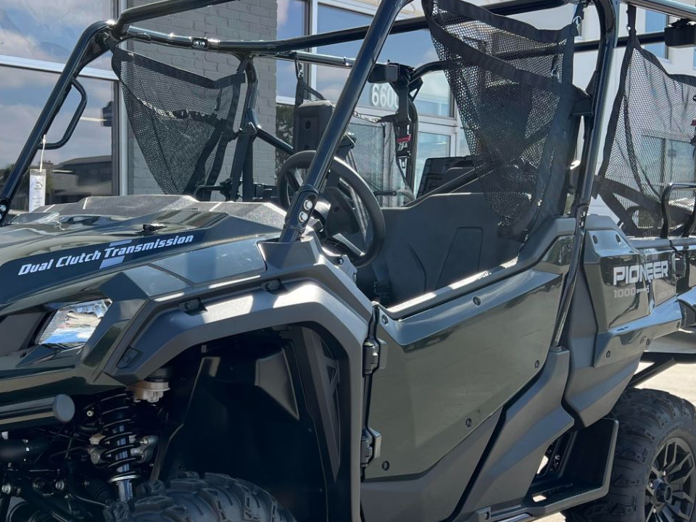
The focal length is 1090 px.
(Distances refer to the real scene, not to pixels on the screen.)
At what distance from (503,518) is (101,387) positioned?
5.43 ft

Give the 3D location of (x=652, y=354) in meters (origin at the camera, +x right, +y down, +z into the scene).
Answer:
(1.26, 0.39, 4.60)

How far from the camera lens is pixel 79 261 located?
9.01ft

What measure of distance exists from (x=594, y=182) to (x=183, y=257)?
1.84 metres

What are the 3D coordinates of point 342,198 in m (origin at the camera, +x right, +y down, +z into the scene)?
(-0.02, -0.21, 3.69)

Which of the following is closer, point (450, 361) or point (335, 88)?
point (450, 361)

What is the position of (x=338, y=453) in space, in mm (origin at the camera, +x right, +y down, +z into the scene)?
(-28, 535, 3005)

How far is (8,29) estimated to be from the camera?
819cm

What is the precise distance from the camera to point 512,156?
12.2ft

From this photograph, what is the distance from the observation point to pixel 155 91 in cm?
444

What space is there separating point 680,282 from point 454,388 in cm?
168

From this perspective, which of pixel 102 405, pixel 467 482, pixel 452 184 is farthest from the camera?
pixel 452 184

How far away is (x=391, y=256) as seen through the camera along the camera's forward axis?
433 centimetres

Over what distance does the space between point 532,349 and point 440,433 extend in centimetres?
53

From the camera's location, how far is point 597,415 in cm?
408

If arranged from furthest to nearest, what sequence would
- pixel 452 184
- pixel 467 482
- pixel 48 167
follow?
pixel 48 167, pixel 452 184, pixel 467 482

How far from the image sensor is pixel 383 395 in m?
3.12

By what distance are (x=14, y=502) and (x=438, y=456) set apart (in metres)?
1.32

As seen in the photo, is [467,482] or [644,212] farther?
[644,212]

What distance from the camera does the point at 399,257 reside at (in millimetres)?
4308

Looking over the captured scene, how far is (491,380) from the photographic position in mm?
3529

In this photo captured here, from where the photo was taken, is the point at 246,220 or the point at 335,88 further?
the point at 335,88

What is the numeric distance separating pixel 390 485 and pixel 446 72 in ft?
4.47
